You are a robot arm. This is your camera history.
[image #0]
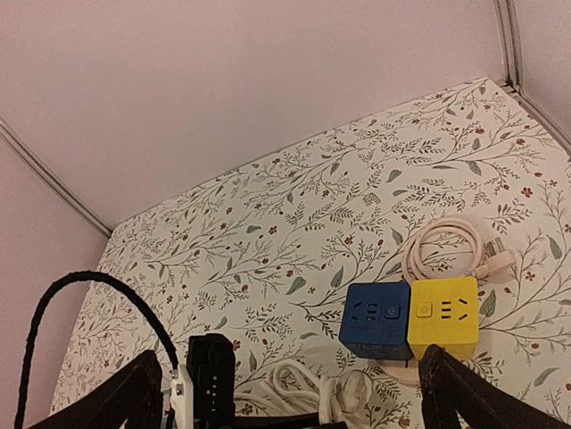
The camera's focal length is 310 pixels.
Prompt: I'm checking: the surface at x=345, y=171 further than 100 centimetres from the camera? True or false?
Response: False

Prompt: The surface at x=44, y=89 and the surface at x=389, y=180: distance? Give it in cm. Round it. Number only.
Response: 80

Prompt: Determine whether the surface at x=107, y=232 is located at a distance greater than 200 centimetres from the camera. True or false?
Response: False

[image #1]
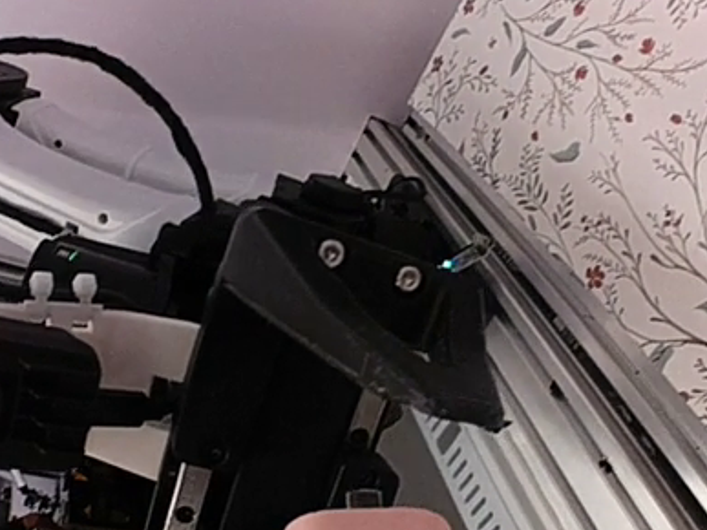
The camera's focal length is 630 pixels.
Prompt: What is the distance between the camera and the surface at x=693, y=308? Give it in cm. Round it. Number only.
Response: 29

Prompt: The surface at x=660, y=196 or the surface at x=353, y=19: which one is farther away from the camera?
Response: surface at x=353, y=19

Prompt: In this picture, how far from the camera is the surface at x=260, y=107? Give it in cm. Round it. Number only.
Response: 61

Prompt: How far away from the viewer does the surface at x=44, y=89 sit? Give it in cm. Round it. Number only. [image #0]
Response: 54

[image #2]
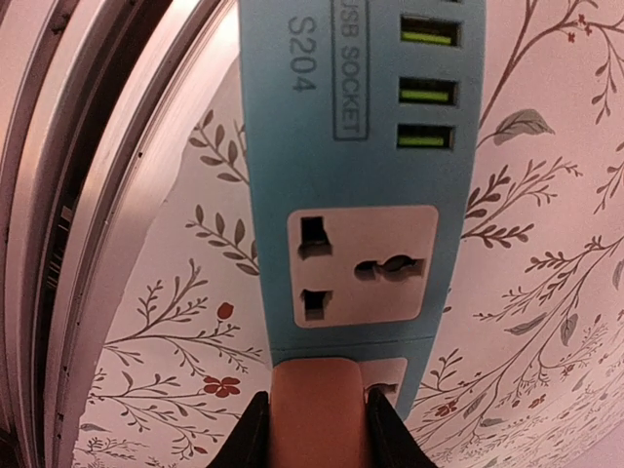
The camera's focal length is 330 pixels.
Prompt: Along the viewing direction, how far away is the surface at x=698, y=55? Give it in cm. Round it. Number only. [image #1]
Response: 31

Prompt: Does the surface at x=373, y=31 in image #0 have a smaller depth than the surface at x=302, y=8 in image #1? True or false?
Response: True

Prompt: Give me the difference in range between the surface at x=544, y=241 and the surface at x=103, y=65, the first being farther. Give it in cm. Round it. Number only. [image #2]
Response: 4

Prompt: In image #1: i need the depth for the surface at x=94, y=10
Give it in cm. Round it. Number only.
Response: 51

